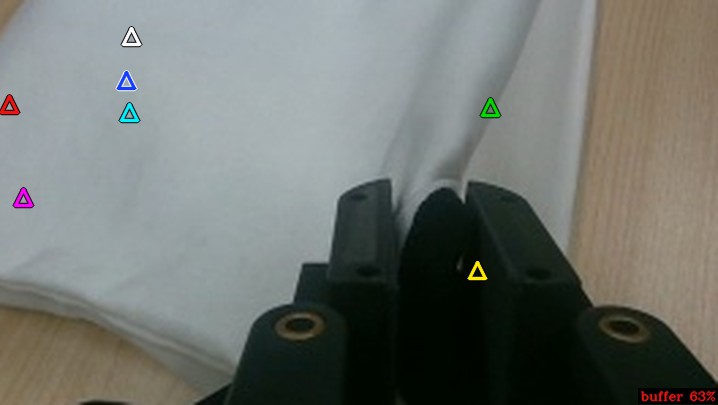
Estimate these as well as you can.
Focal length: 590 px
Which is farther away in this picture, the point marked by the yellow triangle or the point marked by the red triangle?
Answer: the point marked by the red triangle
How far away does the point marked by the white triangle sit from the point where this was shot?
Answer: 18.2 centimeters
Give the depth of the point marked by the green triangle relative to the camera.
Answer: 15.9 centimeters
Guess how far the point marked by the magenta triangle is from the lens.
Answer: 15.0 centimeters
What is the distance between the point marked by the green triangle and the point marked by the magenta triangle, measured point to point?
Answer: 12.4 centimeters
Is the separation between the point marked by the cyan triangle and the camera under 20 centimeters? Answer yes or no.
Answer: yes
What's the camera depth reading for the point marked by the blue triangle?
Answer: 17.3 centimeters
